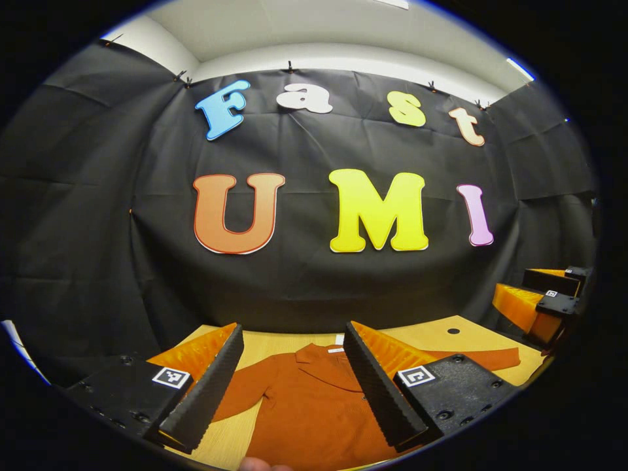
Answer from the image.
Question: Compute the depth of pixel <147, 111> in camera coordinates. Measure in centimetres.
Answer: It's about 54.6 centimetres away.

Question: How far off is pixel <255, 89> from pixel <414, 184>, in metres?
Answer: I get 0.837 metres.

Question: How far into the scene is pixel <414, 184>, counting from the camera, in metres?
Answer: 0.699 metres, roughly.

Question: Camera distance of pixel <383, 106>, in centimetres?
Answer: Somewhere near 73.0 centimetres.

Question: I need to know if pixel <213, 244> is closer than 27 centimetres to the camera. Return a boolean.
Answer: false

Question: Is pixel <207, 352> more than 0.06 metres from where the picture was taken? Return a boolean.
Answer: true

